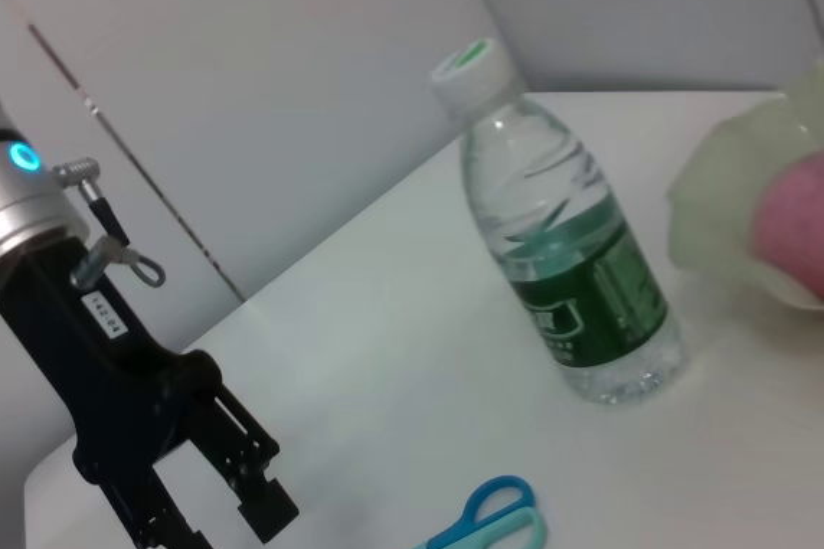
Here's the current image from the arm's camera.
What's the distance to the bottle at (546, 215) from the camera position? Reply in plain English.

The z-distance from the camera to the bottle at (546, 215) is 14.5 inches.

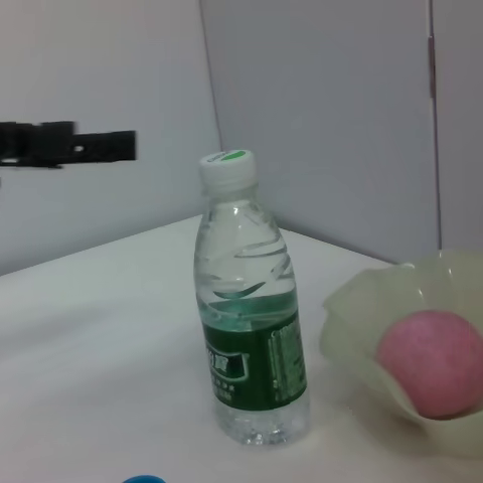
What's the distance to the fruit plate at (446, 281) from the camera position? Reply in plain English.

The z-distance from the camera to the fruit plate at (446, 281) is 17.9 inches.

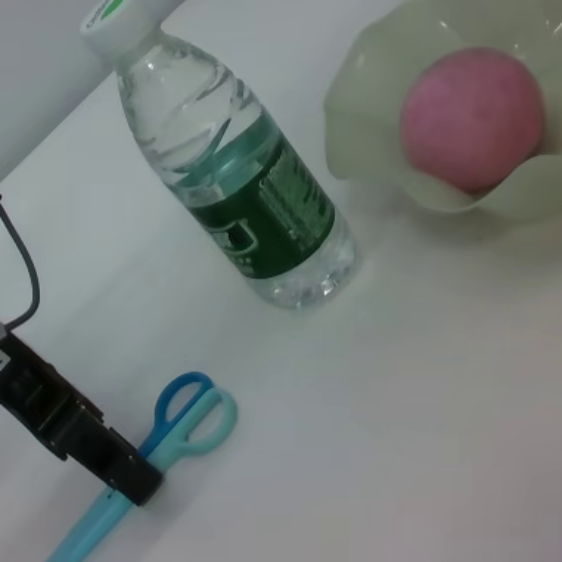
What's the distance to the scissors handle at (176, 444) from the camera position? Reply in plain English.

The z-distance from the camera to the scissors handle at (176, 444) is 16.8 inches.

